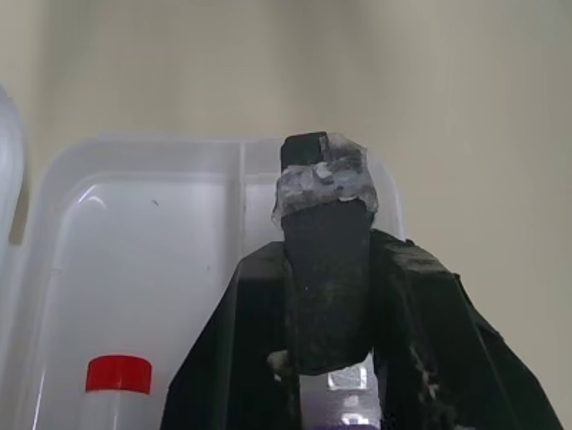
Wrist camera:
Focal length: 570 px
the surface at (183,312) camera range: 5.2 in
3D dist the surface at (137,327) to the surface at (183,312): 0.4 in
foreground pick, the surface at (126,196) vs the surface at (323,297): the surface at (323,297)
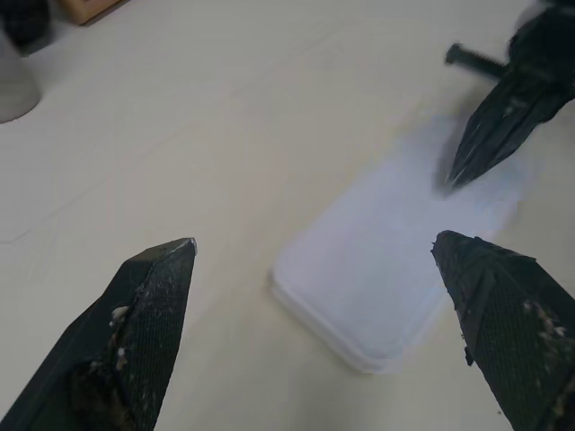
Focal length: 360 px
the surface at (526,74) camera range: 8.3 in
3D dist the surface at (79,21) to the surface at (66,93): 6.2 in
foreground pick, the surface at (79,21) vs the surface at (66,93): the surface at (66,93)
